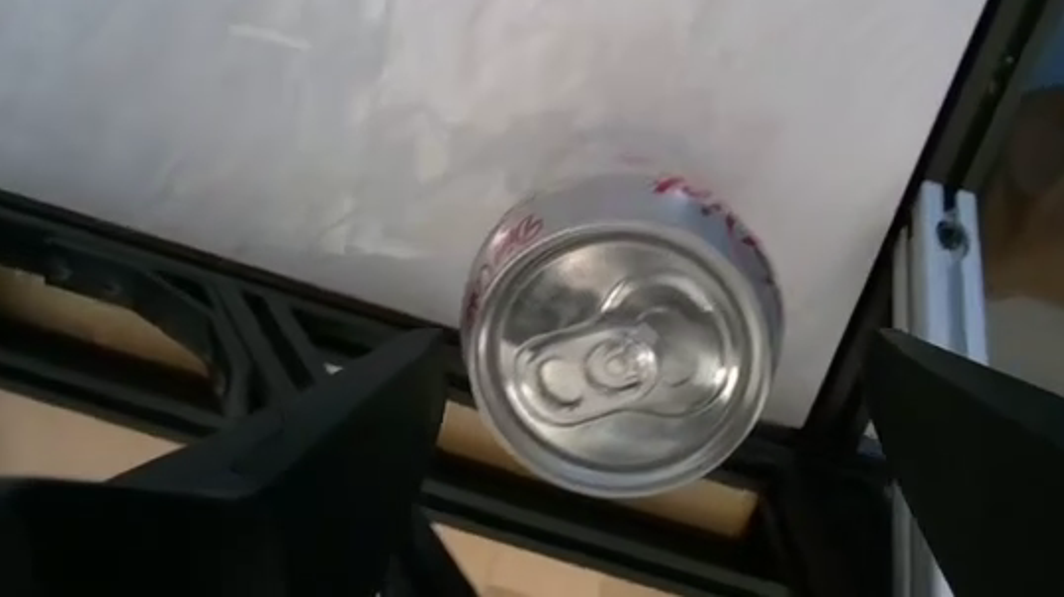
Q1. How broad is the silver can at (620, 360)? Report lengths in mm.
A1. 62

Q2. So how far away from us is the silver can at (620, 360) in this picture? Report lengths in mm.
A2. 124

